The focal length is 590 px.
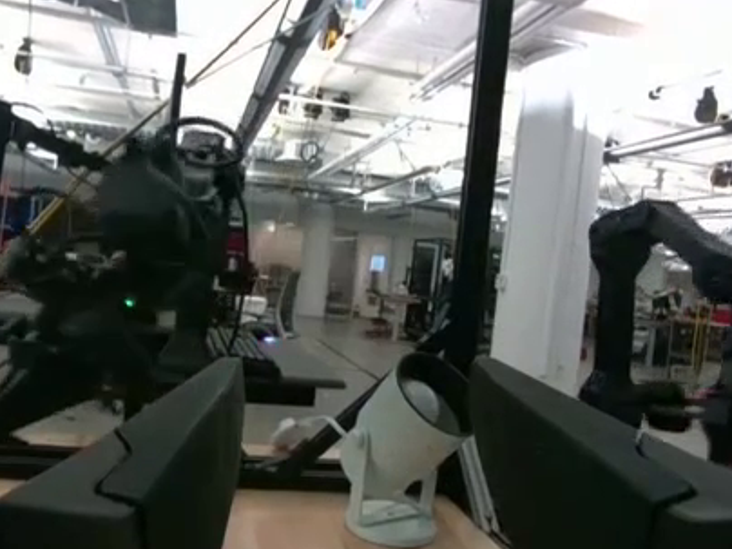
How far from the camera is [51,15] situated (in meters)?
3.890

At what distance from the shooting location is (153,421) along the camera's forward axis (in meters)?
0.073

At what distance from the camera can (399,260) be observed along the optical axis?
562.7 centimetres

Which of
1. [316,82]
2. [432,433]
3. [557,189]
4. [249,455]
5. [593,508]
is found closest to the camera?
[593,508]

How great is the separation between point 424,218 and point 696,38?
2.452 m

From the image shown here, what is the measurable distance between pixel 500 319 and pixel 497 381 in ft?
14.089

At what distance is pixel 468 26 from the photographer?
401.7cm

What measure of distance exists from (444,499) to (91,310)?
58.2 centimetres

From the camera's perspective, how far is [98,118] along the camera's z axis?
4.700 meters

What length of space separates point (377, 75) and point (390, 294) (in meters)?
1.967

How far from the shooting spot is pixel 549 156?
4.061 meters

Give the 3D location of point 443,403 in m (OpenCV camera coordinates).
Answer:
(0.083, 0.143, 0.663)

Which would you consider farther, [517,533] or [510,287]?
[510,287]

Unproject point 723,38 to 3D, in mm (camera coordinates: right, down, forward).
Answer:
(2325, -1542, 4082)

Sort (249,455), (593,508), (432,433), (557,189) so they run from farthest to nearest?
(557,189) > (249,455) > (432,433) > (593,508)

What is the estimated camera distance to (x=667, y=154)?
218.84 inches

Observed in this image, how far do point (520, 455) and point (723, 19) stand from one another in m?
4.656

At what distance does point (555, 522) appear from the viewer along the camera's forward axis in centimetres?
7.9

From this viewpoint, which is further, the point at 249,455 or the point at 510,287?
the point at 510,287

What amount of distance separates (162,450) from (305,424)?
0.799 m

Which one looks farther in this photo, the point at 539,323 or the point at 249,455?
the point at 539,323

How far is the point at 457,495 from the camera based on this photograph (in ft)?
2.628

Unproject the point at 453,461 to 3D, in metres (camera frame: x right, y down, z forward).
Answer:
(0.118, 0.257, 0.819)
